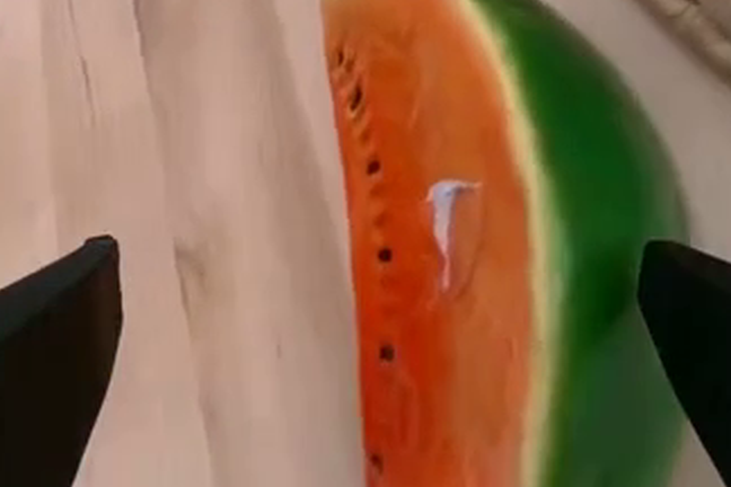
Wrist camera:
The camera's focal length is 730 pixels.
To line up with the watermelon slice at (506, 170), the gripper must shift right.
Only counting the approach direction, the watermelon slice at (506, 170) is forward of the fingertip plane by 0.8 centimeters.
